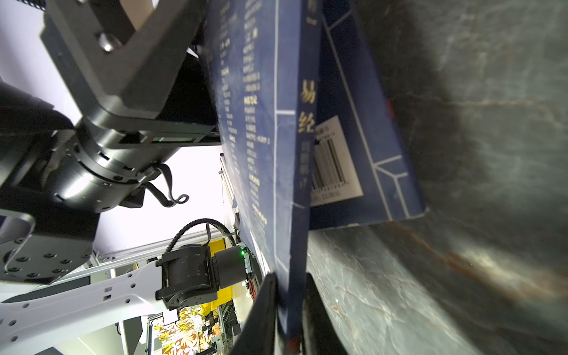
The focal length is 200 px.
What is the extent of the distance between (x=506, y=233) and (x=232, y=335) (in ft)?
0.290

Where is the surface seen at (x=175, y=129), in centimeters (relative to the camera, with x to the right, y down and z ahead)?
(-6.5, -2.2, 11.6)

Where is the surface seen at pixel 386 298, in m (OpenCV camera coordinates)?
(0.052, 0.063, 0.104)

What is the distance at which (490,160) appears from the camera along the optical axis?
0.199 feet

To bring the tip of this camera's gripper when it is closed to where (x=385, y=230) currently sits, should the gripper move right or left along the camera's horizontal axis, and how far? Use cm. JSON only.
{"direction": "right", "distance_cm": 5.0}

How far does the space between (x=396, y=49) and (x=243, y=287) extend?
608mm

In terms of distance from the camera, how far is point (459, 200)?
6.9 centimetres

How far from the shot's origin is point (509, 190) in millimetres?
58

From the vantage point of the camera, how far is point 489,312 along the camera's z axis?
0.066 meters

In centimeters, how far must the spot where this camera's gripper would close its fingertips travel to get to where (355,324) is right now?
7.3

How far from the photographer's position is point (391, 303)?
0.334 ft

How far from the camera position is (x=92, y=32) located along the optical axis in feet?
0.242

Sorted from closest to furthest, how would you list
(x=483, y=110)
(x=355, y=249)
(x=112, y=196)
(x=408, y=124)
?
1. (x=483, y=110)
2. (x=408, y=124)
3. (x=355, y=249)
4. (x=112, y=196)

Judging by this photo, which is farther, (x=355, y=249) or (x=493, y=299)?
(x=355, y=249)

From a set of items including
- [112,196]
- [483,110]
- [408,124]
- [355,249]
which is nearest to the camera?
[483,110]

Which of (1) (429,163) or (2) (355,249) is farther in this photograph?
(2) (355,249)

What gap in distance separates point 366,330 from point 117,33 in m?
0.188

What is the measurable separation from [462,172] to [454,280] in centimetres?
3.8

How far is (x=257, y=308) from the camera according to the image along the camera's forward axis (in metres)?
0.069

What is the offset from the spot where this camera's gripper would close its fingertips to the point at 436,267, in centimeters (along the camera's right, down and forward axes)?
(6.1, -1.4, -1.5)

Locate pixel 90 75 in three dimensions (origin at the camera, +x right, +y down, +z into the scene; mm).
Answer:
(-72, -33, 73)

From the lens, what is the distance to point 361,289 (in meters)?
0.121

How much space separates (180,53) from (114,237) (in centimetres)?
72.3

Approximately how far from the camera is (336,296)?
146 millimetres

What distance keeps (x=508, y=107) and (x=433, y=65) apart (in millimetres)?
26

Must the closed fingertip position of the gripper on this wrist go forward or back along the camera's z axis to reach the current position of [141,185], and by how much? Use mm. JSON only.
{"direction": "forward", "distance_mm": 86}

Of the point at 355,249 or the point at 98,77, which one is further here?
the point at 355,249
